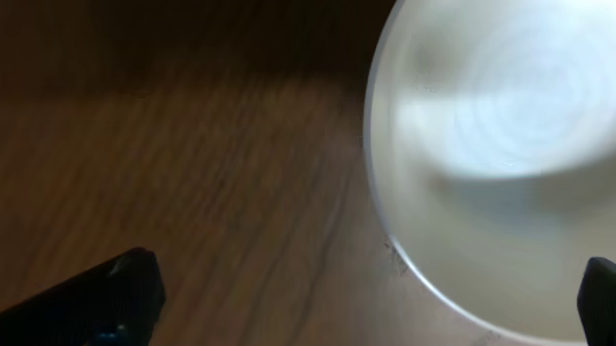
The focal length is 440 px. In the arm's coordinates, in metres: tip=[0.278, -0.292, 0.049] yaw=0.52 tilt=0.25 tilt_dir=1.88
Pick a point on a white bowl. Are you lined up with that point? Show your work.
White bowl: pixel (581, 107)
Spot straight below the gripper: (355, 199)
Error right in the image: about 0.076 m
Error up in the image: about 0.034 m
Image right, in the arm's axes = (cos(yaw), sin(yaw)) = (cos(0.52), sin(0.52)) = (0.868, 0.497)
Image up, in the arm's axes = (-sin(yaw), cos(yaw)) = (-0.497, 0.868)
Move = error right * image right + error up * image up = 0.076 * (0.868, 0.497) + 0.034 * (-0.497, 0.868) = (0.049, 0.067) m
Goal = tip + move = (0.278, -0.292) + (0.049, 0.067) = (0.327, -0.225) m
Distance to move = sqrt(0.049^2 + 0.067^2) = 0.083 m
Lined up (within 0.02 m)? 0.083 >= 0.02, so no
